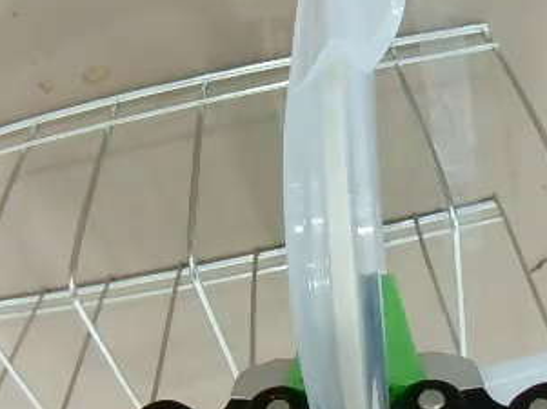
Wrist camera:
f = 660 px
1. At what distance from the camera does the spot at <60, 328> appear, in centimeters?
33.6 centimeters
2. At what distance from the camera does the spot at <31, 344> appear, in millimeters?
344 millimeters
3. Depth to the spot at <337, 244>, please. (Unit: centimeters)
10.7 centimeters
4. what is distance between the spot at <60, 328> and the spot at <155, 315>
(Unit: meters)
0.054 meters
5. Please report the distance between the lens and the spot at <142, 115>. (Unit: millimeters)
260 millimeters
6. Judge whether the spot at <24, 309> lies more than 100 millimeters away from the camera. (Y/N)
Y
